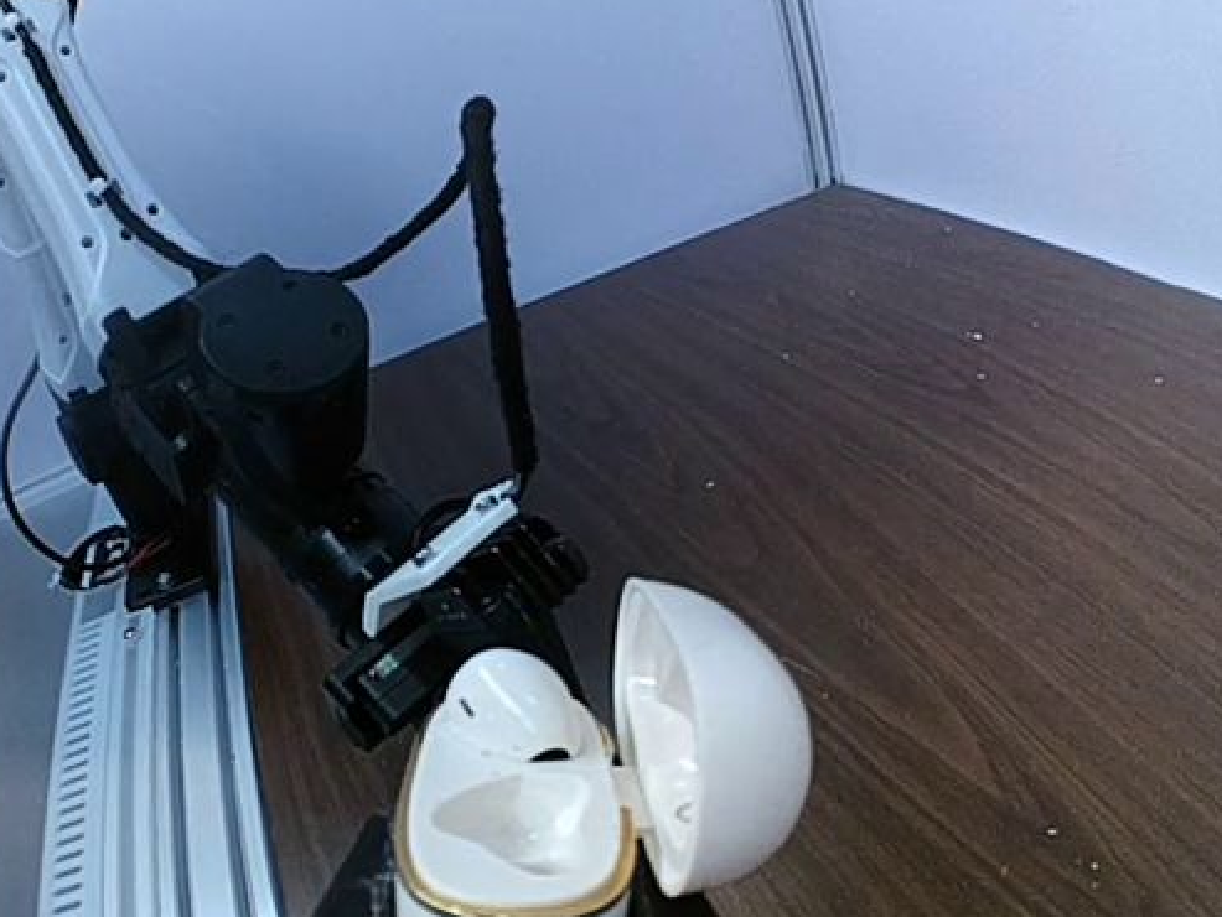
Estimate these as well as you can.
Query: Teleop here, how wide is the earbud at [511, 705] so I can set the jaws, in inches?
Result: Close to 0.6 in.
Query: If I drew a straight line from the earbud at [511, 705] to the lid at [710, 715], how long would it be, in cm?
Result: Best guess: 3.1 cm.
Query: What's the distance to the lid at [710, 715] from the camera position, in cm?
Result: The depth is 6.6 cm.
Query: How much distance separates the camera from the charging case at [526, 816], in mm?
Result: It's roughly 75 mm from the lens.
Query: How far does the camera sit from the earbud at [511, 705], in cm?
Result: I'd estimate 9.1 cm.
